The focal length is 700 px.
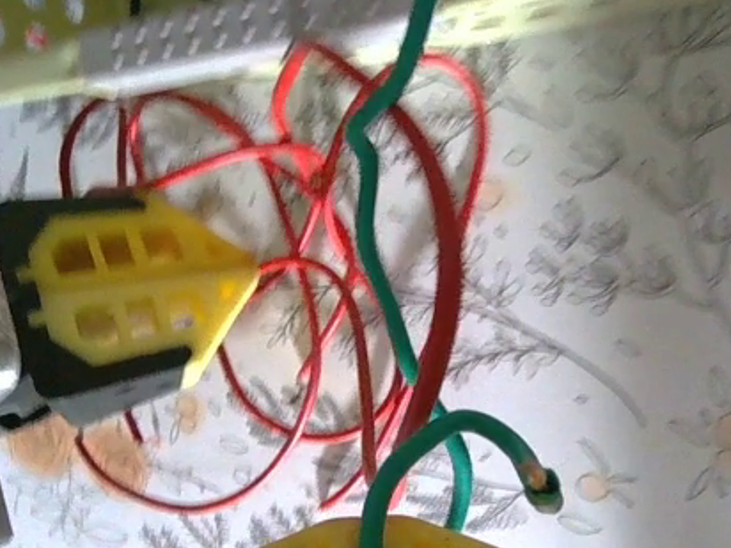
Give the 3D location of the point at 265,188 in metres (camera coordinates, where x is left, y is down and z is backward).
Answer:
(0.033, -0.028, -0.229)

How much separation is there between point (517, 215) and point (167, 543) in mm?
176

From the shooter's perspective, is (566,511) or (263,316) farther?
(263,316)

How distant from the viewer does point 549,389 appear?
19.9 cm

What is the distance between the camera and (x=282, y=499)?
0.775 ft

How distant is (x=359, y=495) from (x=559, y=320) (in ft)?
0.286

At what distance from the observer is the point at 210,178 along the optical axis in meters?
0.237

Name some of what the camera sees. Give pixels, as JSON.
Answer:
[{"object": "cables", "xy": [410, 375]}, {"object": "green cable", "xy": [377, 270]}]

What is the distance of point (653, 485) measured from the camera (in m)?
0.191

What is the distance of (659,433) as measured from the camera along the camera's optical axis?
189 millimetres

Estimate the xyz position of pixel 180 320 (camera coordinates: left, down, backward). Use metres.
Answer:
(0.048, 0.012, -0.180)

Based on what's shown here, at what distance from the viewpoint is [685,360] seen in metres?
0.185

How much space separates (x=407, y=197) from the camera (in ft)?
0.692

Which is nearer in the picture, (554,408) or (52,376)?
(52,376)

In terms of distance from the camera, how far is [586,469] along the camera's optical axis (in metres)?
0.197

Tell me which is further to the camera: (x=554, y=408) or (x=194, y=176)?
(x=194, y=176)

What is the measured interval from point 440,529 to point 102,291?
11.6 centimetres

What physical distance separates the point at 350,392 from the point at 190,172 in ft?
0.285
